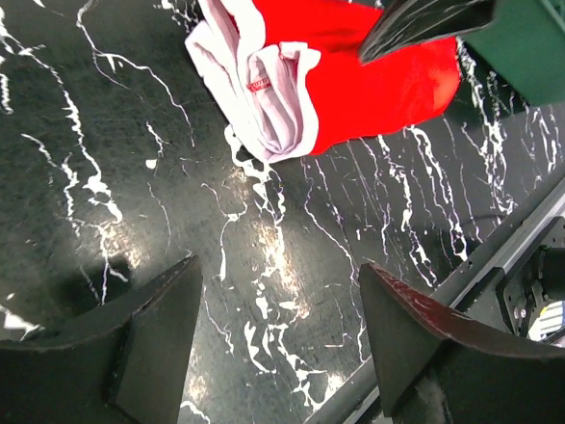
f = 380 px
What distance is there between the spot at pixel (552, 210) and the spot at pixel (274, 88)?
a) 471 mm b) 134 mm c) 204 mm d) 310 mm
a
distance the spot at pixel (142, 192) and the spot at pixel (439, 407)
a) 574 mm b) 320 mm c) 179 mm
c
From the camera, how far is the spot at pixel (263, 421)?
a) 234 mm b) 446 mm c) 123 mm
a
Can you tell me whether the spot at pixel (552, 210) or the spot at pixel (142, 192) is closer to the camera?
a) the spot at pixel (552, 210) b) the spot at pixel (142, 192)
b
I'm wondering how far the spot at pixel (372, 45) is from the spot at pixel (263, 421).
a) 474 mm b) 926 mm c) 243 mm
c
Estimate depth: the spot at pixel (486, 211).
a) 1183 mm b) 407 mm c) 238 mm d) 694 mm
b
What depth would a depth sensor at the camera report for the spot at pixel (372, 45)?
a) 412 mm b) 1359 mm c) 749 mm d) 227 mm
d
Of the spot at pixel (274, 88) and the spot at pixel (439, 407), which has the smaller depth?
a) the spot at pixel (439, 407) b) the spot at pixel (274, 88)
a
